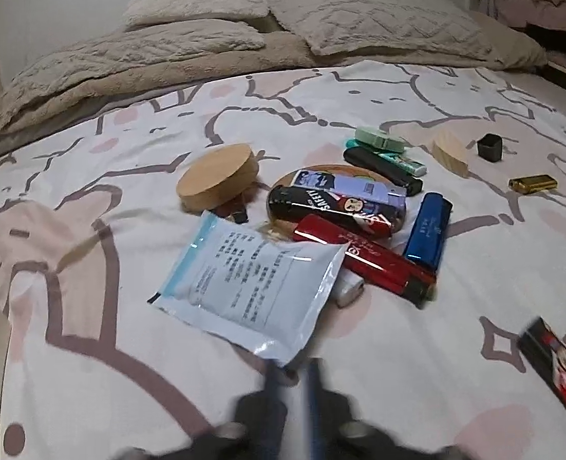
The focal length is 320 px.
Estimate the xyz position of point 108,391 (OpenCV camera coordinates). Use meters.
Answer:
(-0.086, 0.073, 0.121)

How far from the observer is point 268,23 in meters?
0.765

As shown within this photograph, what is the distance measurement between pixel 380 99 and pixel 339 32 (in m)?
0.373

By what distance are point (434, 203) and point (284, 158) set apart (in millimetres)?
138

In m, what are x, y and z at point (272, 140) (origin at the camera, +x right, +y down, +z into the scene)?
(-0.010, -0.093, 0.315)

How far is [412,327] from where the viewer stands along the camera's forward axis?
13.5 cm

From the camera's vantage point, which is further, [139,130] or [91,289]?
[139,130]

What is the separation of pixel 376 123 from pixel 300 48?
17.65 inches

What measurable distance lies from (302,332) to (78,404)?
119 mm

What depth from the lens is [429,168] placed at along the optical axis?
0.860 feet

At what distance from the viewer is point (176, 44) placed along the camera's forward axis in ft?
1.945

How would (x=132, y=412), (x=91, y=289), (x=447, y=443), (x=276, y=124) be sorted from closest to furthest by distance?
1. (x=447, y=443)
2. (x=132, y=412)
3. (x=91, y=289)
4. (x=276, y=124)

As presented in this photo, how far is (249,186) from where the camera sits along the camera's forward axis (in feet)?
0.815

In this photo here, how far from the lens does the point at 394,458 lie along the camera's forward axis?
0.059 metres

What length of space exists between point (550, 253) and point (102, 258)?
0.324 meters

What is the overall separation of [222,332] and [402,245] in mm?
112

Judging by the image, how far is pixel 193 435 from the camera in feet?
0.340

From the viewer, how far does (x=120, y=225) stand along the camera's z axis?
0.744 ft

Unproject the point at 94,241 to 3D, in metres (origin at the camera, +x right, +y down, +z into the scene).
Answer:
(-0.146, 0.003, 0.215)

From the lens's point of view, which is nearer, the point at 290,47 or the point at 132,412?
the point at 132,412

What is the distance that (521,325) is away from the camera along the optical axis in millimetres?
127

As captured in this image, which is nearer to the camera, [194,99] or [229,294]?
[229,294]

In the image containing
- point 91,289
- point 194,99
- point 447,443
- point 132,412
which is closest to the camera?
point 447,443
